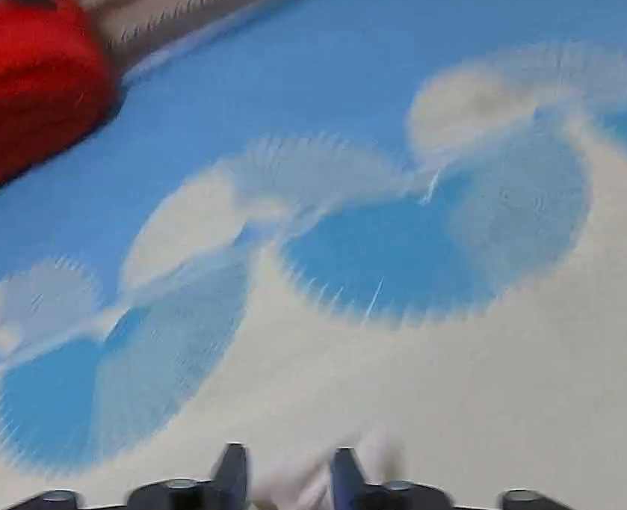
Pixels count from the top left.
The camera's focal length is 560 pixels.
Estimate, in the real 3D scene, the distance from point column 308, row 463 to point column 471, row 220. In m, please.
approx. 0.219 metres

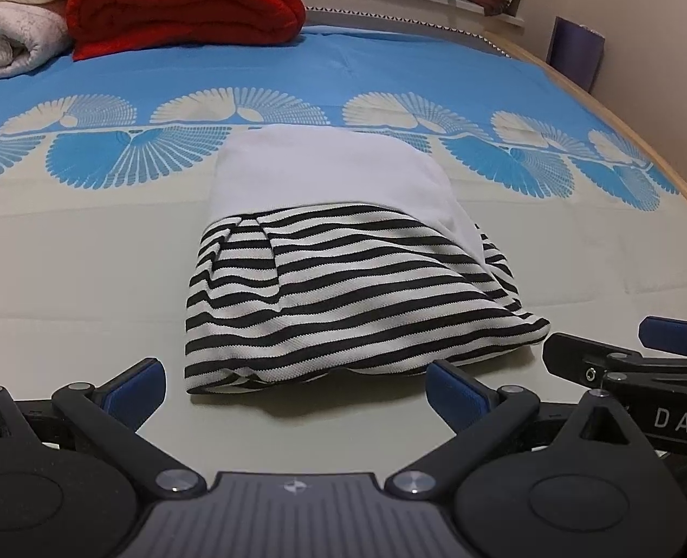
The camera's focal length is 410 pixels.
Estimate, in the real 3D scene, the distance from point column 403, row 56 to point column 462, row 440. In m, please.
approx. 1.035 metres

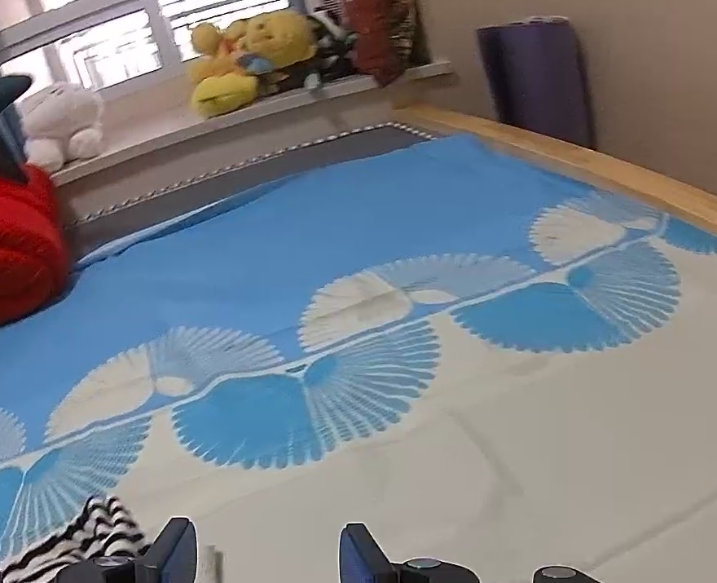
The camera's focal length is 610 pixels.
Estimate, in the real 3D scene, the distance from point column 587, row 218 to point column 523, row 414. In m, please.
approx. 0.387 metres

